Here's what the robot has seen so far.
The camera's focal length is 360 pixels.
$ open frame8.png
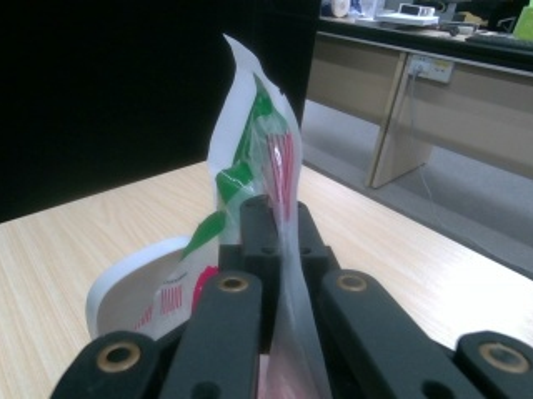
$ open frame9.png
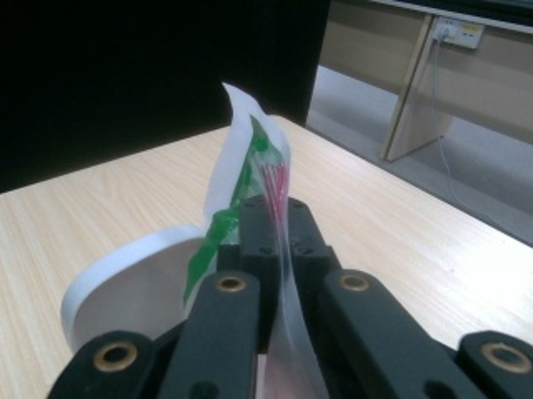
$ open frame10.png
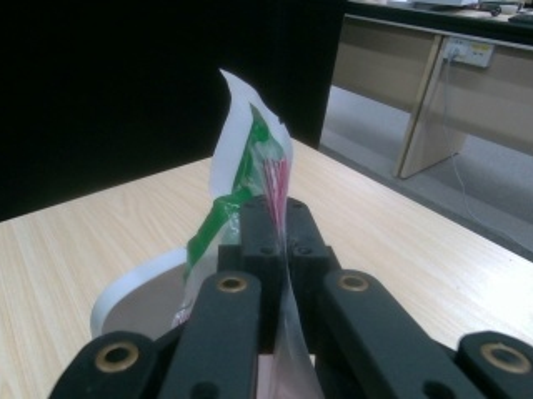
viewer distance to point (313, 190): 22.0 in
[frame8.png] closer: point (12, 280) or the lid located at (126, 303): the lid located at (126, 303)
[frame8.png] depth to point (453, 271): 18.4 in
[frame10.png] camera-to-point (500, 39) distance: 50.8 in
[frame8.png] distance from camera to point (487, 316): 16.1 in
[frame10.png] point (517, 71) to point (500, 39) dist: 6.8 in
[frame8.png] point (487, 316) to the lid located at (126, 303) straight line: 15.6 in
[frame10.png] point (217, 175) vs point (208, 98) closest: point (217, 175)
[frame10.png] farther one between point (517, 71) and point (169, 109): point (517, 71)
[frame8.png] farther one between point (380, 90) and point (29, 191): point (380, 90)
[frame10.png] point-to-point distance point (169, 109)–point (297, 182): 25.5 in
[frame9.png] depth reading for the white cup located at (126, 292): 5.4 in
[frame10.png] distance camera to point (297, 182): 22.6 in
